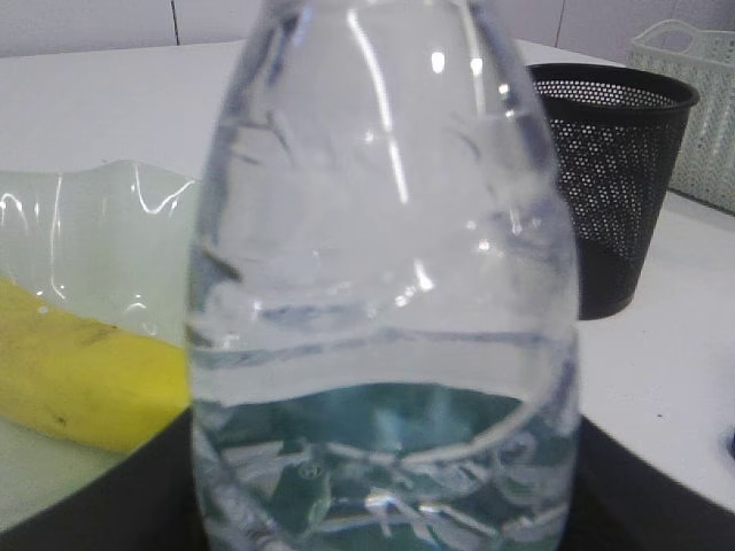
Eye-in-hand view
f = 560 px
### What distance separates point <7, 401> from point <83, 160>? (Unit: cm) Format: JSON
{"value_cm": 27.8}

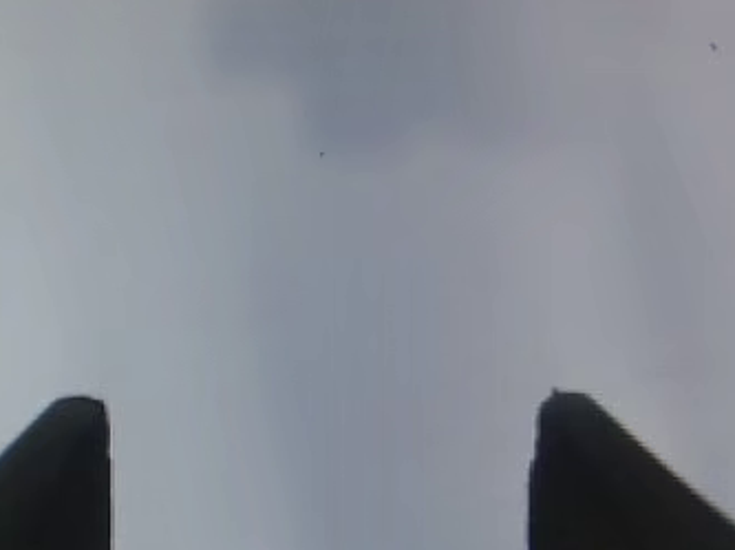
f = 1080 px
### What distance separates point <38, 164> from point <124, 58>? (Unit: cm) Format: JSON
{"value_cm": 3.5}

